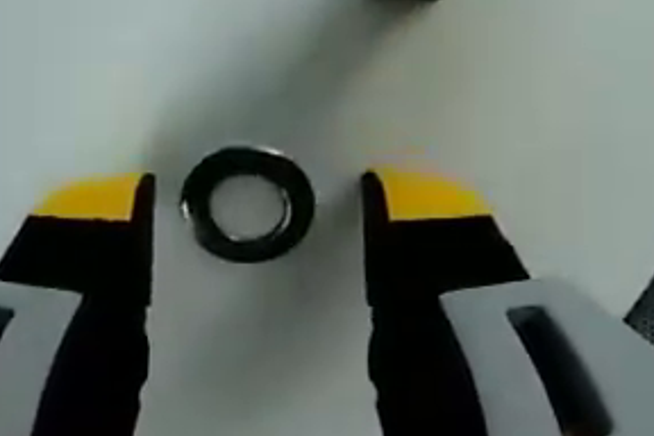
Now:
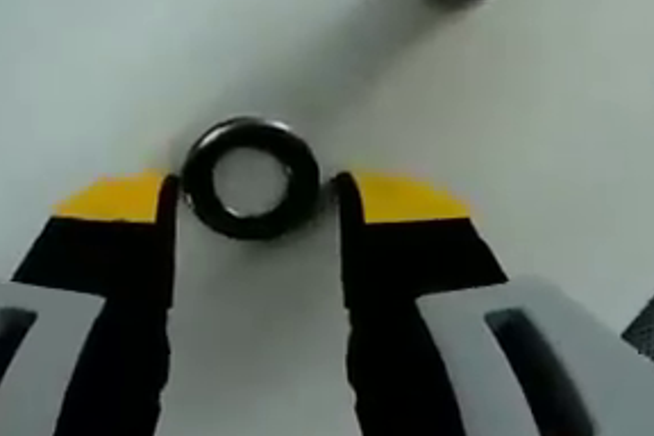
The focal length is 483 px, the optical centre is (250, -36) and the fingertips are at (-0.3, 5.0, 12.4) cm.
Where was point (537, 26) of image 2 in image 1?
[508, 12]
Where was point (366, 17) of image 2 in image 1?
[329, 29]
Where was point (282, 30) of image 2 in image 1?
[250, 52]
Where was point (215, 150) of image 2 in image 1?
[209, 179]
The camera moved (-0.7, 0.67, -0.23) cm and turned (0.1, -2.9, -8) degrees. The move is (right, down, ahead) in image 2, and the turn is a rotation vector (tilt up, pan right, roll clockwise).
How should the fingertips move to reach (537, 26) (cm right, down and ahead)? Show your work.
Same point in image 1: (508, 12)
Lens distortion: significant, but it mostly cancels in the depth
Without the rotation = (508, 12) rotated by (-0.1, 2.9, 8) degrees = (531, 52)
Shift in y = 52 - 26 = 26 px
Pixels from centre = 52 - (-36) = 88 px
Depth = (focal length · move down - pixels from centre · move ahead) / shift = (483 · 0.67 - 88 · (-0.23)) / 26 = (323.61 - (-20.24)) / 26 = 343.85 / 26 = 13.2 cm
Right of the camera ≈ 9.0 cm
Down from the camera ≈ 1.9 cm
Offset = (right, down, depth) - fingertips = (9.0, 1.9, 13.2) - (-0.3, 5.0, 12.4) = (9.3, -3.1, 0.8) cm
Would the fingertips close on that exact spot? no
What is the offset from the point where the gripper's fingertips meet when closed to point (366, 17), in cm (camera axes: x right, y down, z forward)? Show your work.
Same point in image 1: (329, 29)
Lens distortion: small
Without the rotation = (329, 29) rotated by (-0.1, 2.9, 8) degrees = (344, 43)
Shift in y = 43 - 17 = 26 px
Pixels from centre = 43 - (-36) = 79 px
Depth = (focal length · move down - pixels from centre · move ahead) / shift = (483 · 0.67 - 79 · (-0.23)) / 26 = (323.61 - (-18.17)) / 26 = 341.78 / 26 = 13.1 cm
Right of the camera = (x - centre x) · depth / focal length = (366 - 250) · 13.1 / 483 = 3.1 cm
Down from the camera = (y - centre y) · depth / focal length = (17 - (-36)) · 13.1 / 483 = 1.4 cm
Offset = (right, down, depth) - fingertips = (3.1, 1.4, 13.1) - (-0.3, 5.0, 12.4) = (3.4, -3.6, 0.7) cm
Would the fingertips close on that exact spot? no
